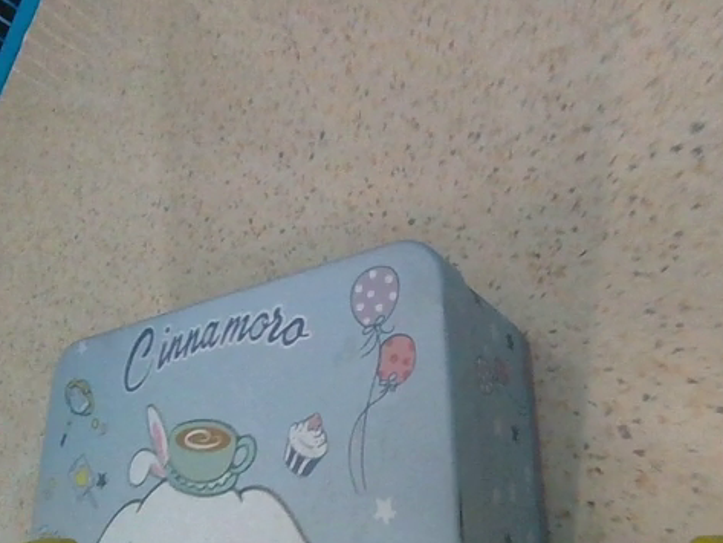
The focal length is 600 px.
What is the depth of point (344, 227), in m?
0.276
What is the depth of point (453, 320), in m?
0.150
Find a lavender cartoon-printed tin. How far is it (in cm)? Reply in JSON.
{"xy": [289, 473], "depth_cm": 16.1}
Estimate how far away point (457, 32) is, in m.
0.269
